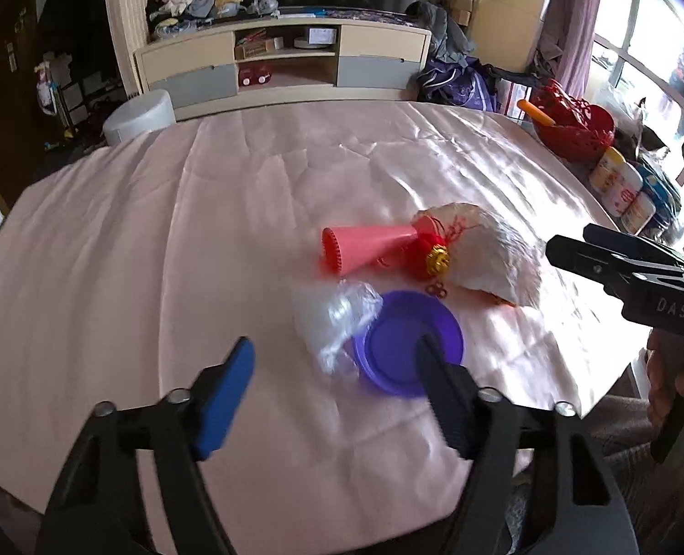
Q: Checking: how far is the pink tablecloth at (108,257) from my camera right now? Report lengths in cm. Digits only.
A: 20.0
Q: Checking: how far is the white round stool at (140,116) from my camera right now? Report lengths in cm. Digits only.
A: 69.7
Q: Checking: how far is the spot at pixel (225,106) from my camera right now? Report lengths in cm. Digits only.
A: 113.4
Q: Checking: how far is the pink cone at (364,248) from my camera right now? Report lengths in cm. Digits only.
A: 19.5
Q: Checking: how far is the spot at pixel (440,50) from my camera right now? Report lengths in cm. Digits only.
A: 110.4
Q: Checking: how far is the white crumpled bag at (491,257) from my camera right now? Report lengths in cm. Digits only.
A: 19.3
